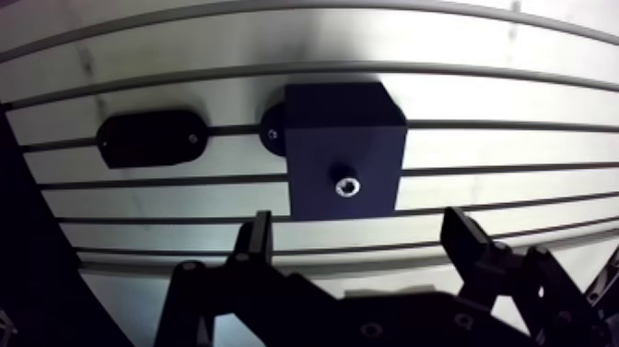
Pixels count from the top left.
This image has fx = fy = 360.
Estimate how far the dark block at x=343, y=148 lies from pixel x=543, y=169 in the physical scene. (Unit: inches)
10.1 inches
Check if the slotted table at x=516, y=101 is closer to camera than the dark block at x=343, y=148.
no
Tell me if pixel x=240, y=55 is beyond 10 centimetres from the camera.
yes
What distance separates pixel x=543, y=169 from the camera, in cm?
31.3 centimetres
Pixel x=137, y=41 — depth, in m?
0.235 metres
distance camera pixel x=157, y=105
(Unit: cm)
27.0 centimetres
